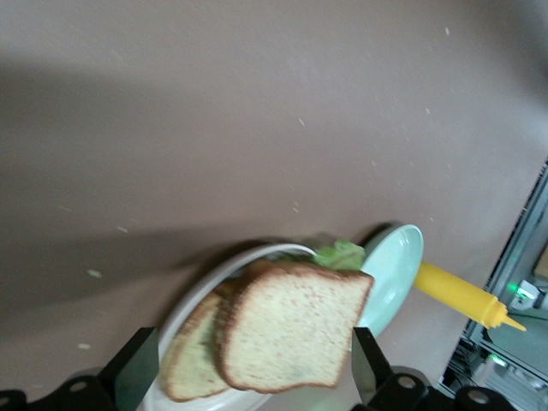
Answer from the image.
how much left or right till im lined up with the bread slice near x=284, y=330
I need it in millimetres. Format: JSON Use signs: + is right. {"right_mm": 17}
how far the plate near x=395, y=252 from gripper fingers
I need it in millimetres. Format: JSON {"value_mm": 388}
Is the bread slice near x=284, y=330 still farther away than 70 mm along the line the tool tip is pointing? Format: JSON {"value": true}
